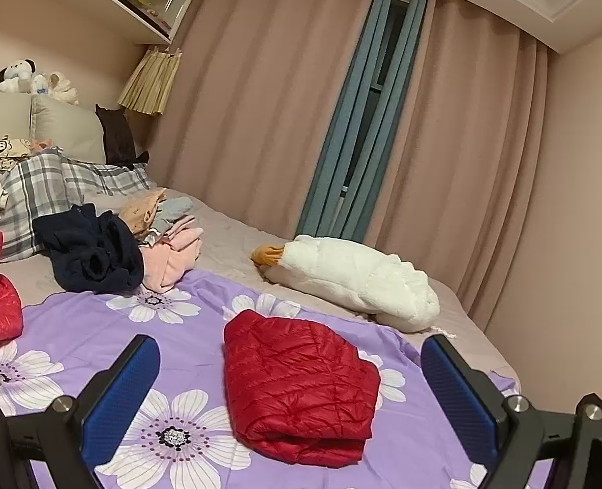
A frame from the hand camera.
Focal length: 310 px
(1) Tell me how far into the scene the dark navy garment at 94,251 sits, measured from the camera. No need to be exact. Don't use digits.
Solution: Twenty-five inches.
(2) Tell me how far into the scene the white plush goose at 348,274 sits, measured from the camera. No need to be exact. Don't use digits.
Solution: Thirty-five inches.
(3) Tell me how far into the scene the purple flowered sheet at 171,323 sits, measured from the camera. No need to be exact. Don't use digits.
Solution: Twenty-six inches.
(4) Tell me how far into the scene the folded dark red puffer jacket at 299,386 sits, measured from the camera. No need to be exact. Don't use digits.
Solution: Eighteen inches.
